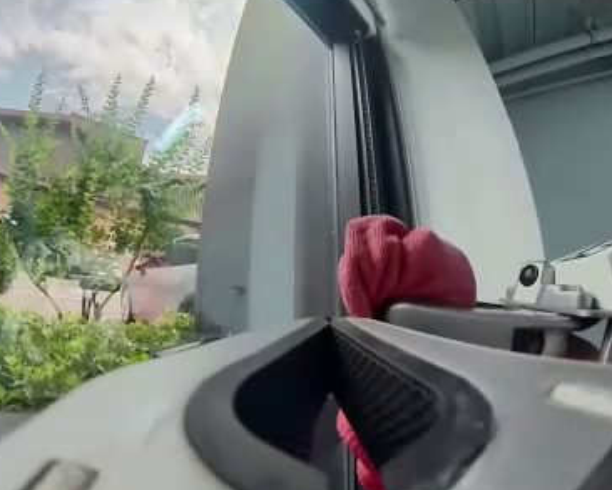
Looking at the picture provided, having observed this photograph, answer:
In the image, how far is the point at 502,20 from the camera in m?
1.038

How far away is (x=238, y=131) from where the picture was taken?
3.165ft

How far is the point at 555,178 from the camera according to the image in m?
1.231

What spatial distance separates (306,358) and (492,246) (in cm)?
42.0

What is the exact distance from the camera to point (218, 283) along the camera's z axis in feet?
3.042

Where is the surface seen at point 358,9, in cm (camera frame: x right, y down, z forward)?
(12.5, -57.9, 44.6)

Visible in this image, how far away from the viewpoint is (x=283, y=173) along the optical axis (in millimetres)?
721

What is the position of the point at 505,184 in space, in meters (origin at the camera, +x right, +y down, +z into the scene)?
(0.349, -0.091, 0.357)

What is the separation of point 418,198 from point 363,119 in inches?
7.94

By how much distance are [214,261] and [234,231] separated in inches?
6.69

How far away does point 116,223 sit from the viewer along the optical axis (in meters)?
1.980

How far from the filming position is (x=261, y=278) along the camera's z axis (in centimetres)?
73.9

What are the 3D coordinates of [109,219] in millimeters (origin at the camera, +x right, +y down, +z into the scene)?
(-1731, -147, 1944)

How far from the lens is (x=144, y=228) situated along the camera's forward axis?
2014mm

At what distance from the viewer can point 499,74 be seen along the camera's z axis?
3.986ft

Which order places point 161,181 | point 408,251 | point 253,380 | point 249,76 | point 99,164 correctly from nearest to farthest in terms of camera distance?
point 253,380
point 408,251
point 249,76
point 99,164
point 161,181

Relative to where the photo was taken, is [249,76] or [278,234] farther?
[249,76]

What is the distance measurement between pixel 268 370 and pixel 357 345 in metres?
0.035

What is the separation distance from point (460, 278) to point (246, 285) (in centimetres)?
72.4

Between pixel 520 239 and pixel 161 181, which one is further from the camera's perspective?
pixel 161 181

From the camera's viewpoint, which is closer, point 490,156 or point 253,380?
point 253,380

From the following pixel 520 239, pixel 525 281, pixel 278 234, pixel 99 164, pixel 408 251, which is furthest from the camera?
pixel 99 164

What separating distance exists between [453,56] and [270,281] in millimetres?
738
